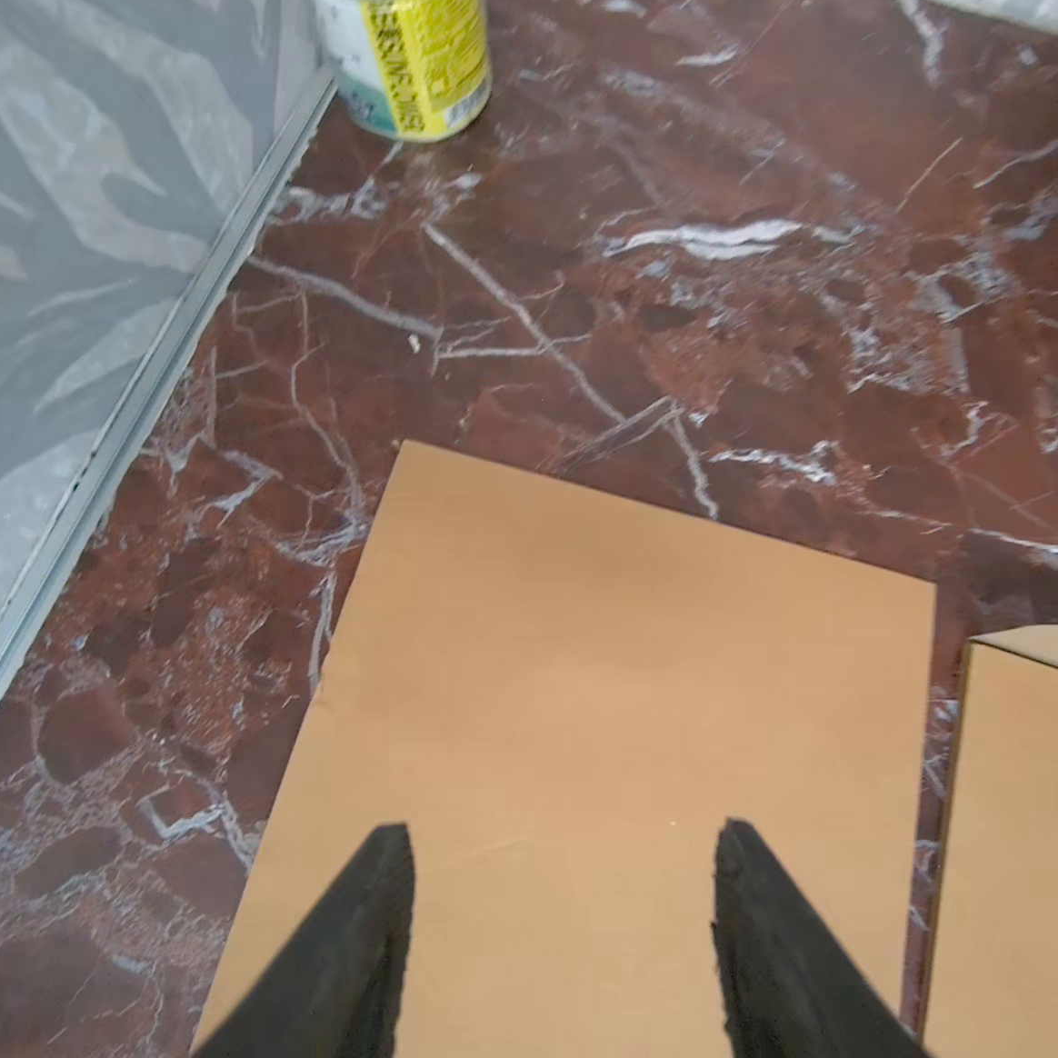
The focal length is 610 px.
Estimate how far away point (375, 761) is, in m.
0.240
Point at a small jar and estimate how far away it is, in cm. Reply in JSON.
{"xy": [396, 18], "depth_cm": 26.2}
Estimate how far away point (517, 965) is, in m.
0.221
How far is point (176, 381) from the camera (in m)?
0.286
